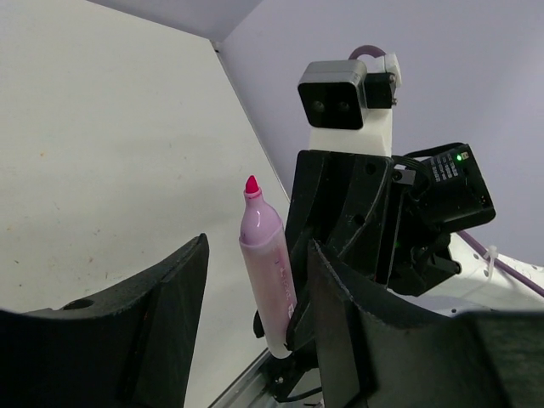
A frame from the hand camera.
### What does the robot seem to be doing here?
Two robot grippers seem to be handling or passing an item between them.

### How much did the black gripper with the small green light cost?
The photo doesn't show what it cost, so I can't tell.

### Measure the sideways offset of the pen at pixel (265, 272) from the jaws. No need to be exact.
Right 4 millimeters

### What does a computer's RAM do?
It holds the data and programs the computer is using at the moment.

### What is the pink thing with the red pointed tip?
A marker without its cap

